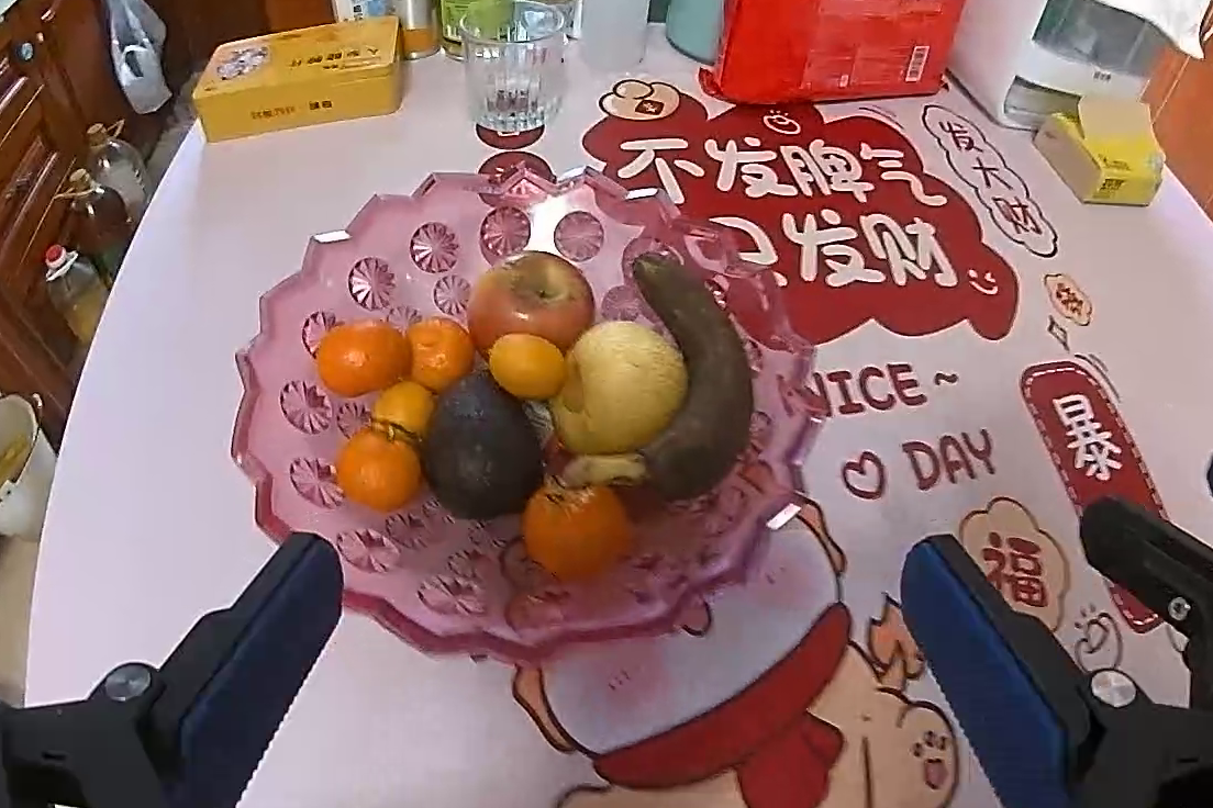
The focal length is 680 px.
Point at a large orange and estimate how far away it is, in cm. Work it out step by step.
Position in the image: (577, 529)
Edges: (522, 531), (631, 531)
Size in pixels = 631 - 522 = 109 px
Real size ~ 4.6 cm
Distance = focal length * real size / size in pixels = 680 * 4.6 / 109 = 28.7 cm
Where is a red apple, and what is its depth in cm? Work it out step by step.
Position in the image: (535, 292)
Edges: (470, 302), (593, 300)
Size in pixels = sqrt((593 - 470)**2 + (302 - 300)**2) = 123 px
Real size ~ 6.3 cm
Distance = focal length * real size / size in pixels = 680 * 6.3 / 123 = 34.8 cm
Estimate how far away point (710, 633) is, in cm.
30.3
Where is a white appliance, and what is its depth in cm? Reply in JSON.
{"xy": [1035, 44], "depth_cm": 53.0}
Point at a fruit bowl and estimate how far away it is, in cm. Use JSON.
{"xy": [462, 590], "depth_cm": 26.6}
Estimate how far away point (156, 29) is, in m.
1.358
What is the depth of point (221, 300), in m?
0.397
